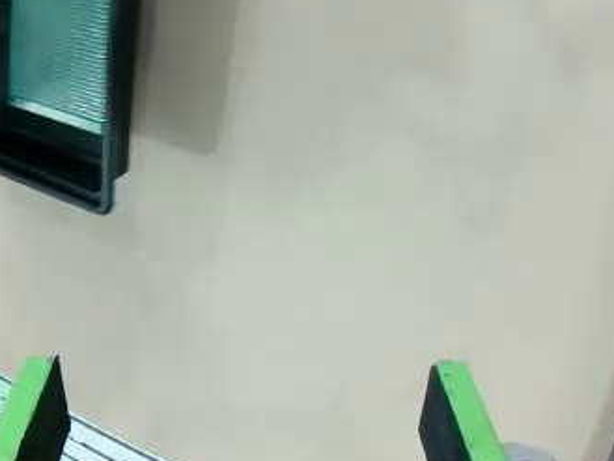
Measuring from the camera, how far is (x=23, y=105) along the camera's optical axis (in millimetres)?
356

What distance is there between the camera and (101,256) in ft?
1.267

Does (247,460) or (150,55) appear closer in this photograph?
(150,55)

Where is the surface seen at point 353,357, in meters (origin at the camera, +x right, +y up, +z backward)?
(0.024, -0.062, -0.325)

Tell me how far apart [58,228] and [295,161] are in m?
0.176

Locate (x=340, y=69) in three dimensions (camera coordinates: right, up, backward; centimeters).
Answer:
(1.6, 7.1, -29.1)

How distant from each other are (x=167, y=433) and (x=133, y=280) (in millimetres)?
102

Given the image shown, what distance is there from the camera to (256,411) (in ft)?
1.190

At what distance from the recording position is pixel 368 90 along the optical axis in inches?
11.33

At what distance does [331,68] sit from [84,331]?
0.239 metres

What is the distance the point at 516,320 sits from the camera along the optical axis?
28.4 cm

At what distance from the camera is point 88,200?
325 millimetres

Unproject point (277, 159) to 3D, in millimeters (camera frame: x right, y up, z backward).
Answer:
(-14, 34, -317)

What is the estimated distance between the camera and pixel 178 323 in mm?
372

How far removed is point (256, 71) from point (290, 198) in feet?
0.205

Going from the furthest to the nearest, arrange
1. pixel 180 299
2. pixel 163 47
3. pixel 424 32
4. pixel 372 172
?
pixel 180 299
pixel 163 47
pixel 372 172
pixel 424 32

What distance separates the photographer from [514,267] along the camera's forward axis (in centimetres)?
27.9

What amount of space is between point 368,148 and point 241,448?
0.193 meters

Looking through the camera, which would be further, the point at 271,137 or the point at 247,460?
the point at 247,460

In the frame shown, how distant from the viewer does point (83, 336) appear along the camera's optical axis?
414mm

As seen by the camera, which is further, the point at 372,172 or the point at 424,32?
the point at 372,172

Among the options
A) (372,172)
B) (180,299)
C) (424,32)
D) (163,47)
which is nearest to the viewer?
(424,32)

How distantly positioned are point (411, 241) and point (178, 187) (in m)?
0.129
